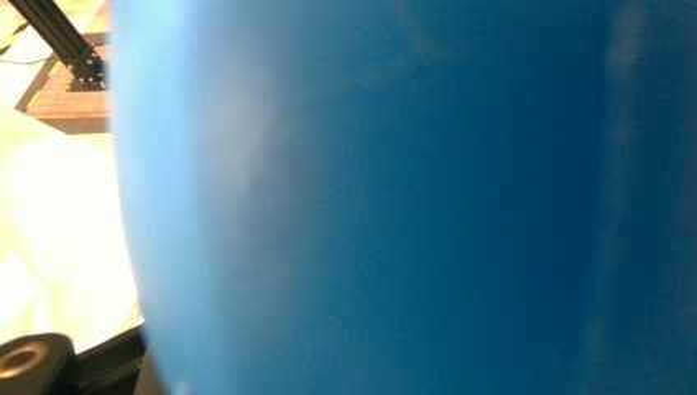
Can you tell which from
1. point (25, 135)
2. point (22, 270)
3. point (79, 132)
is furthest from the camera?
point (79, 132)

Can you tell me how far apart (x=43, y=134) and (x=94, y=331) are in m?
0.201

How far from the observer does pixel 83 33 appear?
1.538 metres

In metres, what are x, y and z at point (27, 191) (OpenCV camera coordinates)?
(-0.285, -0.005, 0.315)

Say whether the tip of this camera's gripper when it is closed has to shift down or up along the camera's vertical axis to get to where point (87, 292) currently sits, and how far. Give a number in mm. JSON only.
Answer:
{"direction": "down", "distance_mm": 76}

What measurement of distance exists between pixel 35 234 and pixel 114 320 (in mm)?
98

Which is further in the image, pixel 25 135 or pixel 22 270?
pixel 25 135

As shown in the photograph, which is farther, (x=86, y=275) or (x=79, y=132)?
(x=79, y=132)

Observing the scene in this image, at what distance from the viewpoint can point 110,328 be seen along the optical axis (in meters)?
0.320

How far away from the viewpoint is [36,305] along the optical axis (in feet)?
0.909

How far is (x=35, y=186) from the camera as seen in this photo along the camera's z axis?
321mm

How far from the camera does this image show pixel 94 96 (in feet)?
4.582

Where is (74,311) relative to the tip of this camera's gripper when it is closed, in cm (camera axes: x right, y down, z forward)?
(-23.8, 9.0, 18.5)

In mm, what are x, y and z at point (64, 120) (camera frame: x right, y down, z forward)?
(-1055, -283, 1321)

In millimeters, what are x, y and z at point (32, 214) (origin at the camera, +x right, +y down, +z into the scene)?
(-271, 15, 304)

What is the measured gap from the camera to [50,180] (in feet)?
1.084

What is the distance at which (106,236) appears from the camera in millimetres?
332

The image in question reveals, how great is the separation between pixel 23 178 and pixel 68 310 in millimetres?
129

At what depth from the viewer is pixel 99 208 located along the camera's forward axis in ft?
1.111

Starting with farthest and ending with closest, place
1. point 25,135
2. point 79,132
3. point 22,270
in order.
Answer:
point 79,132 → point 25,135 → point 22,270

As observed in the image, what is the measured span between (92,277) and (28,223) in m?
0.067

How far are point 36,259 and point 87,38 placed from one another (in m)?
1.681

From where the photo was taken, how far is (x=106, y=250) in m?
0.328

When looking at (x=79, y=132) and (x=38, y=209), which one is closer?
(x=38, y=209)

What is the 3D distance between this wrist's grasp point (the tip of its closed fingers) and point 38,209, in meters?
0.341

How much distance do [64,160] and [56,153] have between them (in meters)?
0.010
